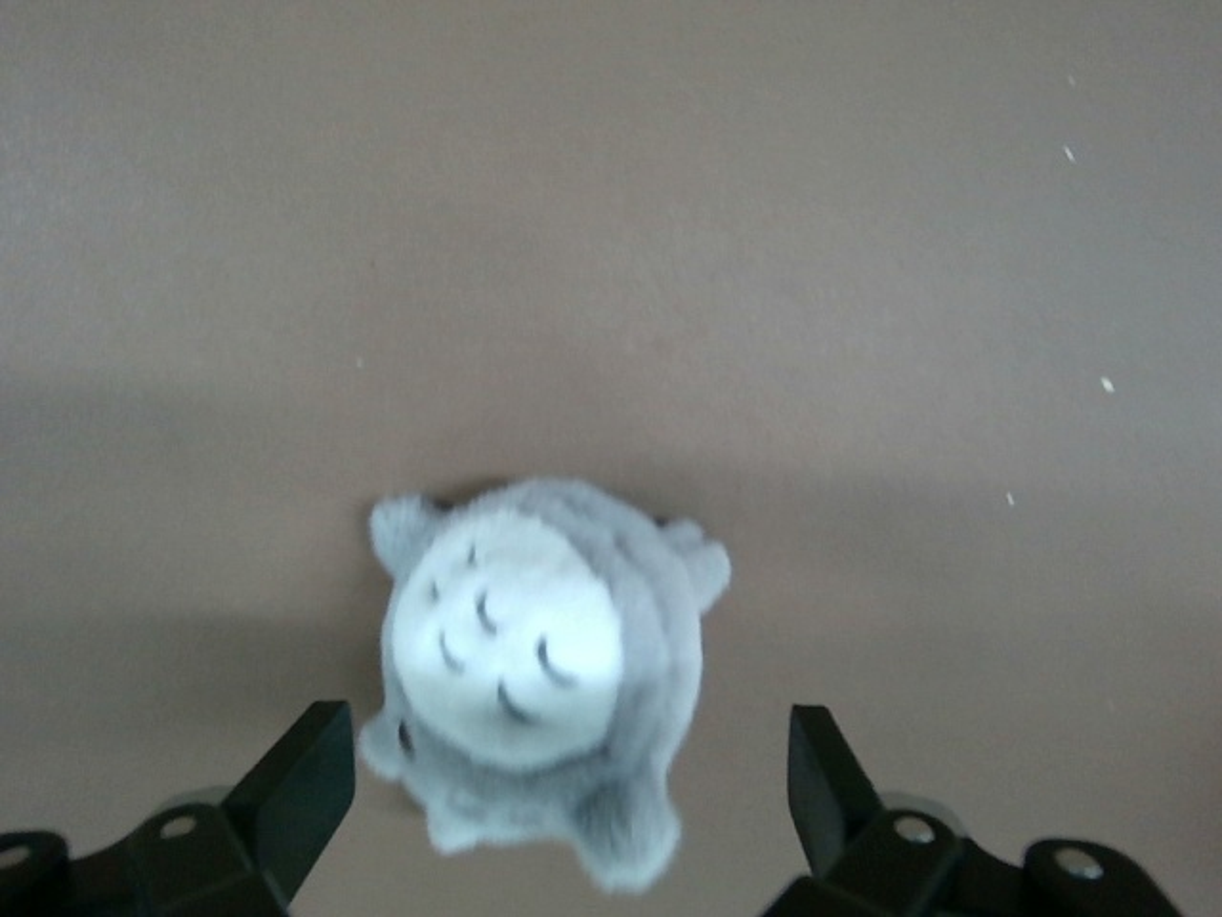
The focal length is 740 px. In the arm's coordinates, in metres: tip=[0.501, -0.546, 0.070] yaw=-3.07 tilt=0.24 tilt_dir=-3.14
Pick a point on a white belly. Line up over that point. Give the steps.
White belly: at (537, 660)
Where the gripper would land: (568, 740)
Offset right in the image: about -0.007 m
Offset up in the image: about 0.021 m
Image right, in the arm's axes = (cos(yaw), sin(yaw)) = (cos(-3.07), sin(-3.07)) = (-0.997, -0.072)
Image up, in the arm's axes = (-sin(yaw), cos(yaw)) = (0.072, -0.997)
Move = offset right * image right + offset up * image up = -0.007 * (-0.997, -0.072) + 0.021 * (0.072, -0.997) = (0.008, -0.020) m
New position = tip + move = (0.501, -0.546) + (0.008, -0.020) = (0.509, -0.566) m
Length of the move = sqrt(0.008^2 + (-0.020)^2) = 0.022 m
Already lined up (within 0.02 m)? 0.022 >= 0.02, so no
